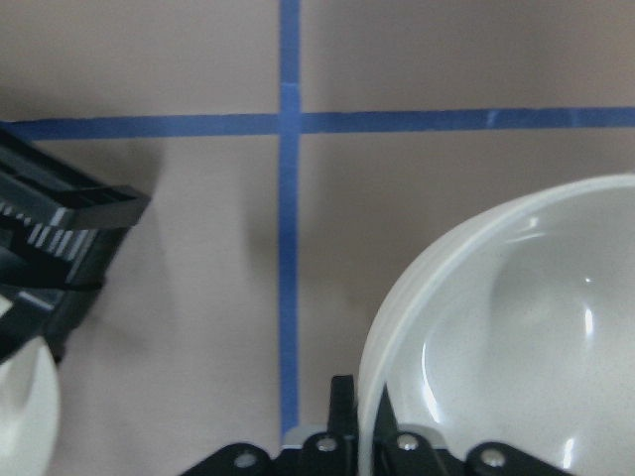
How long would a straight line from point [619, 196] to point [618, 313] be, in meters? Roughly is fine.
~0.07 m.
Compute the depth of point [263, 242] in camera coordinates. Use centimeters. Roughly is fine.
~23 cm.
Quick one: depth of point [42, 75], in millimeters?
~213 mm.
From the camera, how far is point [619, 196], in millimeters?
~140 mm.
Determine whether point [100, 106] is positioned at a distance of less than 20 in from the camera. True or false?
True.
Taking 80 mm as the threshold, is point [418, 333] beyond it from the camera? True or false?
True.
